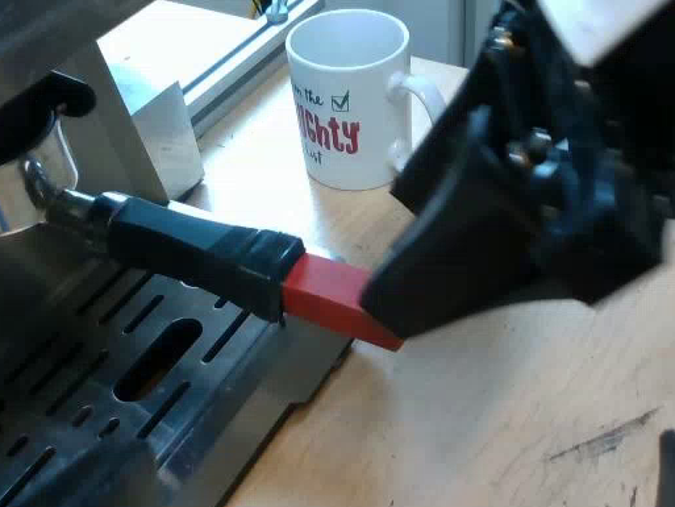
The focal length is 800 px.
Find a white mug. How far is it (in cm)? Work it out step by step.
Position in the image: (351, 99)
Edges: (352, 8), (383, 185)
Size in the image = √((383 - 352)² + (185 - 8)²) = 180 px
Real size ≈ 12.1 cm
Depth = focal length × real size / size in the image = 800 × 12.1 / 180 = 53.8 cm
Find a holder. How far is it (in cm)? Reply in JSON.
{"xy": [159, 232], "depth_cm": 29.2}
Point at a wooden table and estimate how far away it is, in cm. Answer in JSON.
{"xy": [488, 453], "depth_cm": 40.7}
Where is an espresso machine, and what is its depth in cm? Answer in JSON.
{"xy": [105, 386], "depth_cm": 37.4}
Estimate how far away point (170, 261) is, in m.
0.29
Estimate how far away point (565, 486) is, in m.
0.39
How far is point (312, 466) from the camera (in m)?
0.41
